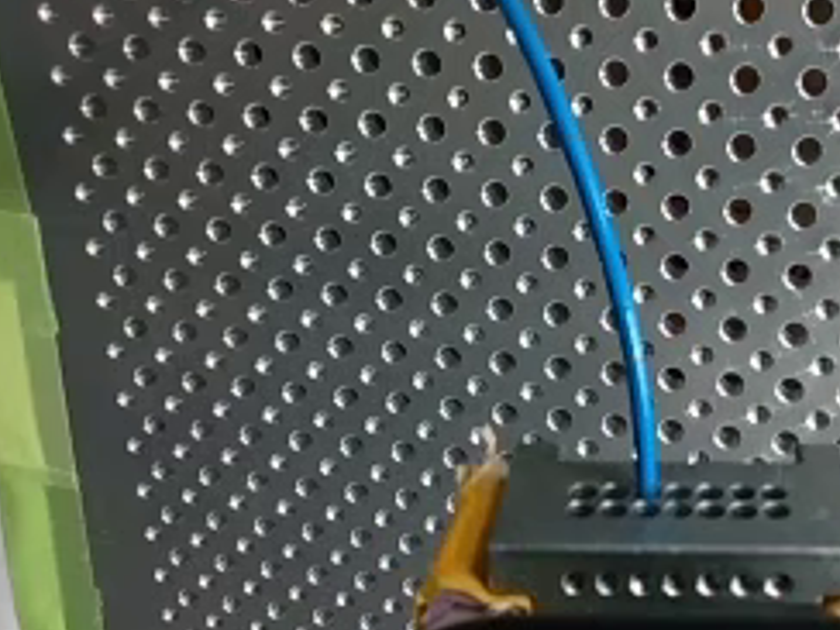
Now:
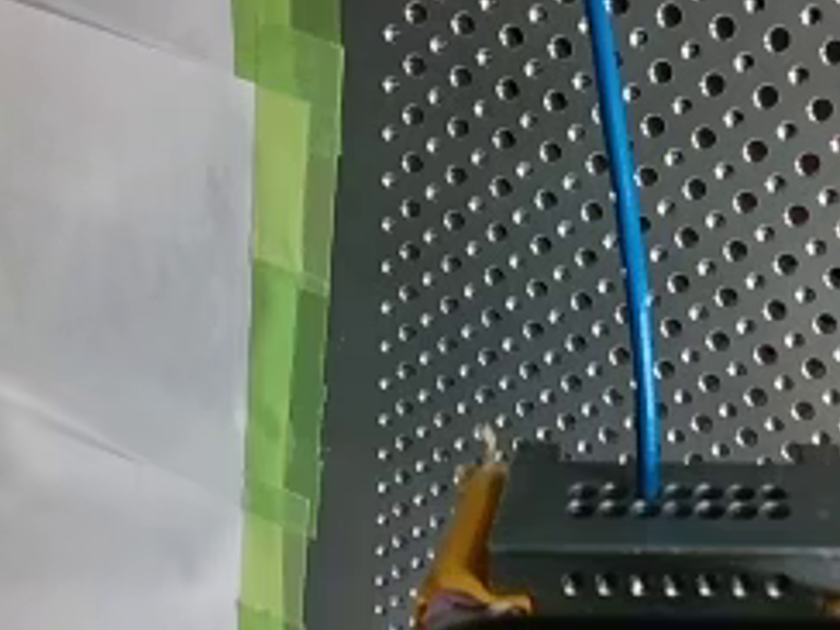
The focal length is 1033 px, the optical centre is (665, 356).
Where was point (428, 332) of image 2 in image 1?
[195, 509]
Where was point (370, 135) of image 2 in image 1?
[84, 305]
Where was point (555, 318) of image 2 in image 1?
[330, 469]
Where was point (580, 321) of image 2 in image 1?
[355, 469]
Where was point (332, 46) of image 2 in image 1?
[22, 216]
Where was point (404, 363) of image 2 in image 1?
[176, 548]
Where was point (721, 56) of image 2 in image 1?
[437, 159]
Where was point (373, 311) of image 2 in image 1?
[130, 497]
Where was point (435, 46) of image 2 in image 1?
[133, 197]
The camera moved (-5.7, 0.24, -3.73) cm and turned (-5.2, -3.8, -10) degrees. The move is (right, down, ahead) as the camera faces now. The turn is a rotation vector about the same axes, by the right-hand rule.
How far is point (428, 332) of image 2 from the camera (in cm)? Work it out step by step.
In image 1: (195, 509)
Lens distortion: small
Without the rotation = (195, 509) rotated by (5.2, 3.8, 10) degrees = (267, 337)
Shift in x = 267 − 428 = -161 px
Pixels from centre = 267 − 665 = -398 px
Depth = (focal length × move right − pixels from centre × move ahead) / shift = (1033 × (-5.7) − (-398) × (-3.73)) / (-161) = (-5888.1 − 1484.54) / (-161) = -7372.64 / (-161) = 45.8 cm
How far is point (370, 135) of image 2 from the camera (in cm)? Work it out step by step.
In image 1: (84, 305)
Lens distortion: small
Without the rotation = (84, 305) rotated by (5.2, 3.8, 10) degrees = (189, 121)
Shift in x = 189 − 370 = -181 px
Pixels from centre = 189 − 665 = -476 px
Depth = (focal length × move right − pixels from centre × move ahead) / shift = (1033 × (-5.7) − (-476) × (-3.73)) / (-181) = (-5888.1 − 1775.48) / (-181) = -7663.58 / (-181) = 42.3 cm
